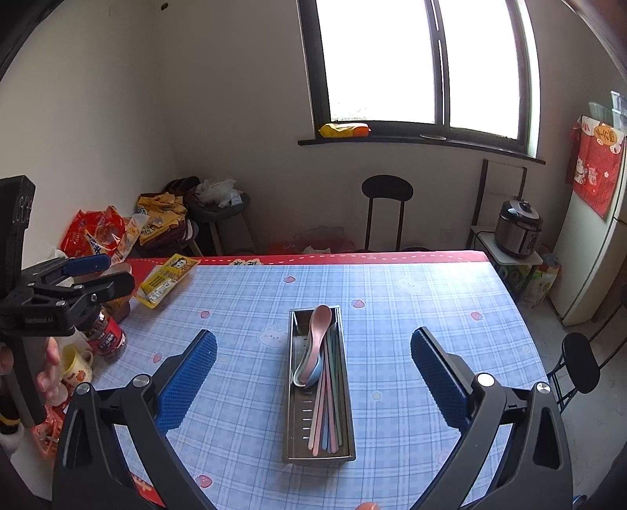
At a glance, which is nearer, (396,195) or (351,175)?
(396,195)

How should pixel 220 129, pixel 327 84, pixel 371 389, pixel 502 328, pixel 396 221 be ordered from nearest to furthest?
pixel 371 389 → pixel 502 328 → pixel 327 84 → pixel 220 129 → pixel 396 221

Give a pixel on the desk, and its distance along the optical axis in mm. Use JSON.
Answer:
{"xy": [412, 314], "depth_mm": 464}

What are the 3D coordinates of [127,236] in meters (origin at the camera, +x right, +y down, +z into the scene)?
(-0.759, -0.102, 0.774)

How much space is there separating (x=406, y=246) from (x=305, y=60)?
1.24 m

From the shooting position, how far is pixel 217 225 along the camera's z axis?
1390 mm

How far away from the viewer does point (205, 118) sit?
1.08 m

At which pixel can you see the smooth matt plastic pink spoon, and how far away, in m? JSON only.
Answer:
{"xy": [319, 320], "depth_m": 0.433}

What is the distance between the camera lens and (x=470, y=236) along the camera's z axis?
1311 mm

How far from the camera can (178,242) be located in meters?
0.91

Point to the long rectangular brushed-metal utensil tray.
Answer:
[322, 456]

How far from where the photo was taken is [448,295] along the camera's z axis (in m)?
0.49

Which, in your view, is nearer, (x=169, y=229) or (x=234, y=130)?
(x=169, y=229)

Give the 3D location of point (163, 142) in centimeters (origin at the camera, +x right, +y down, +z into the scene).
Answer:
(-86.6, -68.7, 108.3)

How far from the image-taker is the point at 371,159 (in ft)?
3.78

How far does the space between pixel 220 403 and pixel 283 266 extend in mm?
388

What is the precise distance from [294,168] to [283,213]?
0.919 feet

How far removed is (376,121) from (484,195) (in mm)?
776

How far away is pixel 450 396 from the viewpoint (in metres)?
0.07

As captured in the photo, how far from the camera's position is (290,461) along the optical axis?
238 mm
